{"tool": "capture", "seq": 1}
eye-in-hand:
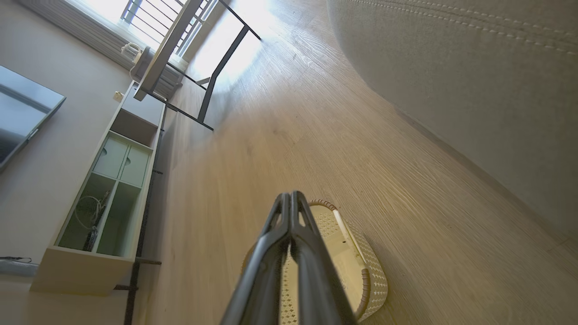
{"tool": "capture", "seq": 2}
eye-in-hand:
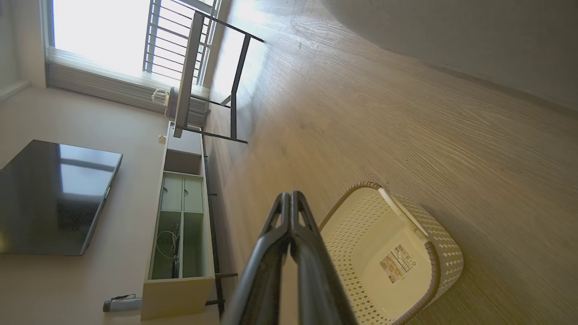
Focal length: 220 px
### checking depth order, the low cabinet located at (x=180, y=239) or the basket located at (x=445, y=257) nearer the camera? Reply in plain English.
For the low cabinet located at (x=180, y=239) versus the basket located at (x=445, y=257), closer to the camera is the basket.

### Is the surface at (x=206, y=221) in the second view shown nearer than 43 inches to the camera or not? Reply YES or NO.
NO

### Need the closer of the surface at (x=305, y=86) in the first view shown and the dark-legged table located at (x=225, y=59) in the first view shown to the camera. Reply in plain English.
Out of the surface at (x=305, y=86) in the first view shown and the dark-legged table located at (x=225, y=59) in the first view shown, closest to the camera is the surface at (x=305, y=86) in the first view shown.

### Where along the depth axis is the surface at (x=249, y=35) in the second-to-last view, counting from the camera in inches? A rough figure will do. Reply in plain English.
The surface at (x=249, y=35) in the second-to-last view has a depth from the camera of 68 inches.

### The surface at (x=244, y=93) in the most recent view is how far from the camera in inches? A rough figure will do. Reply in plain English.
The camera sees the surface at (x=244, y=93) in the most recent view at a depth of 70 inches.

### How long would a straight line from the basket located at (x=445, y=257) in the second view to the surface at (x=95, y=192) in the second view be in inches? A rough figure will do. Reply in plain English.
From the basket located at (x=445, y=257) in the second view to the surface at (x=95, y=192) in the second view it is 85 inches.

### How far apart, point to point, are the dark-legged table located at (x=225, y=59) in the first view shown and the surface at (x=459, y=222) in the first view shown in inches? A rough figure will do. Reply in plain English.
From the dark-legged table located at (x=225, y=59) in the first view shown to the surface at (x=459, y=222) in the first view shown it is 60 inches.

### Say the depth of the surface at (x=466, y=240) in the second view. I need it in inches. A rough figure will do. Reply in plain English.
The depth at the surface at (x=466, y=240) in the second view is 15 inches.

